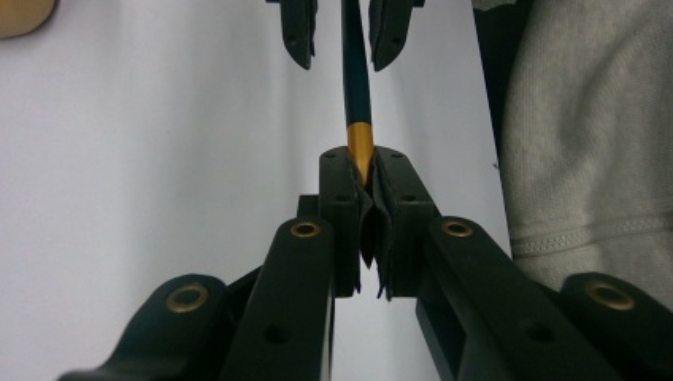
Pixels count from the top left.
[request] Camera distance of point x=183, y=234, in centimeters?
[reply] approximately 18.1 cm
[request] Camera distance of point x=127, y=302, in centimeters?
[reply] approximately 17.5 cm
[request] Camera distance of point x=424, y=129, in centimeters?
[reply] approximately 19.4 cm
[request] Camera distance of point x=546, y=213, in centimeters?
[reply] approximately 21.1 cm
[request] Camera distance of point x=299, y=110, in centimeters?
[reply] approximately 19.4 cm
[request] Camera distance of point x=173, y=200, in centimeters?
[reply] approximately 18.3 cm
